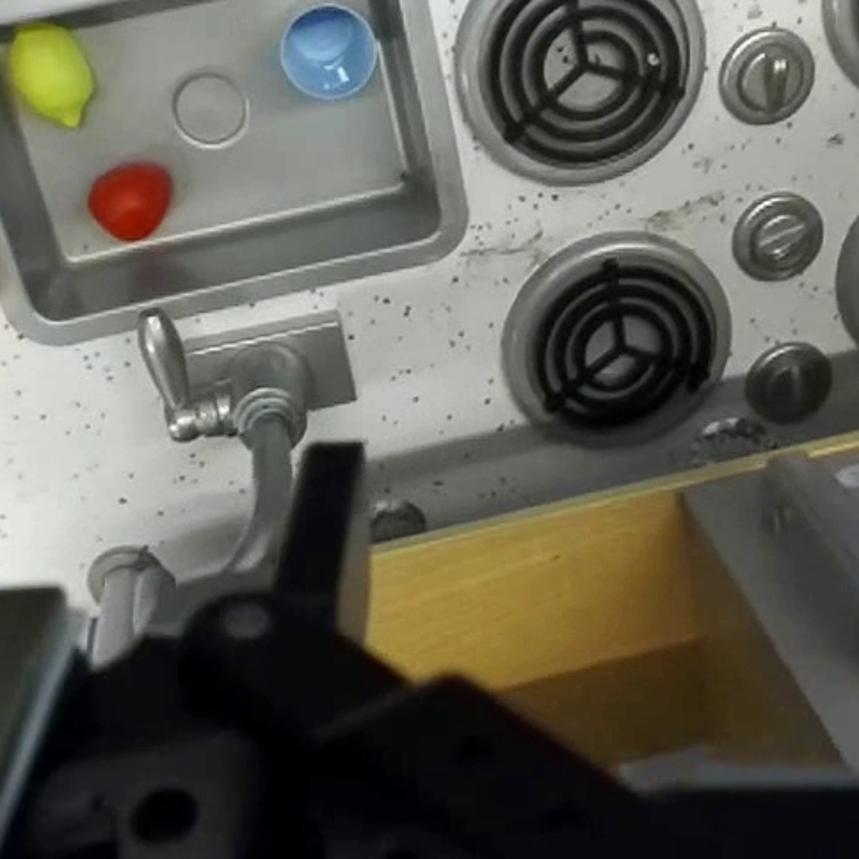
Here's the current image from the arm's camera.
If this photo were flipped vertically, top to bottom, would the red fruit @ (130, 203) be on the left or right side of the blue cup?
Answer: left
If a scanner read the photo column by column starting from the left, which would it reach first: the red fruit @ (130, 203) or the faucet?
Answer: the red fruit
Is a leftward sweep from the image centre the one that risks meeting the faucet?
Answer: yes
